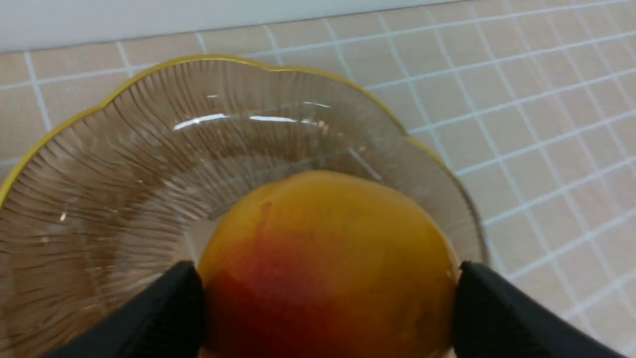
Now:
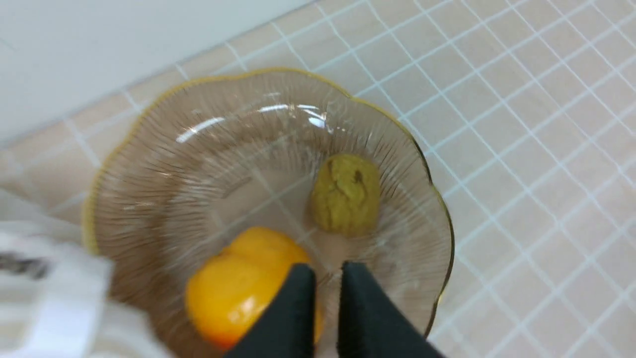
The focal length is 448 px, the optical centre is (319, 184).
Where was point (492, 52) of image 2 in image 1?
[559, 129]
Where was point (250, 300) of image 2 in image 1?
out of view
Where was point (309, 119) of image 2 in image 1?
[345, 147]
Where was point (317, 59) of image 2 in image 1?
[366, 77]
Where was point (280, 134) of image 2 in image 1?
[304, 155]
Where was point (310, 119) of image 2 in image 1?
[347, 147]
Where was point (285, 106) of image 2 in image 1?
[320, 123]
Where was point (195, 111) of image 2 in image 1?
[206, 95]
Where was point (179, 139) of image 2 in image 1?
[172, 125]
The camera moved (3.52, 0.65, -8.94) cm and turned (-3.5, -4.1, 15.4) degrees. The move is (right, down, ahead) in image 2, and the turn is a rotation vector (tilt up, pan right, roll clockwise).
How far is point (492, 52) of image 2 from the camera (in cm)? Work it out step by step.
Same point in image 1: (559, 129)
Lens distortion: small
Without the rotation = (559, 129) rotated by (3.5, 4.1, -15.4) degrees = (577, 28)
Shift in x = 577 − 492 = 85 px
Pixels from centre = 577 − 319 = 258 px
Depth = (focal length × move right − pixels from centre × move ahead) / shift = (448 × 3.52 − 258 × (-8.94)) / 85 = (1576.96 − (-2306.52)) / 85 = 3883.48 / 85 = 45.7 cm
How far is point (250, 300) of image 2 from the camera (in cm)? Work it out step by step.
Same point in image 1: out of view, so can't triangulate
Depth by eye ≈ 25.4 cm
